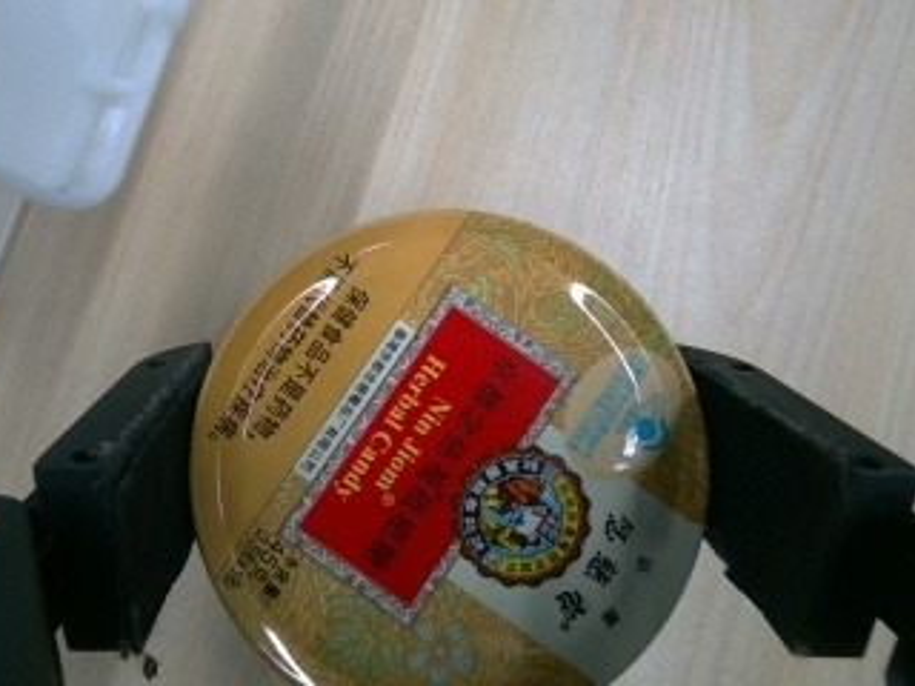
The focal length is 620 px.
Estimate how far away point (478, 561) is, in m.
0.077
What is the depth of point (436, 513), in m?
0.078
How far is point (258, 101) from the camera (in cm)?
12.7
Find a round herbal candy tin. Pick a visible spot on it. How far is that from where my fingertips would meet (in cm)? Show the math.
Where the fingertips would meet: at (436, 384), depth ~ 11.4 cm
Round herbal candy tin: at (453, 444), depth ~ 7.9 cm
Forward = object depth - fingertip depth = 7.9 - 11.4 = -3.5 cm
Right of the fingertips ~ -0.1 cm
Down from the fingertips ~ 0.5 cm
Straight-line distance = sqrt(forward**2 + right**2 + down**2) = sqrt((-3.5)**2 + (-0.1)**2 + 0.5**2) = 3.5 cm
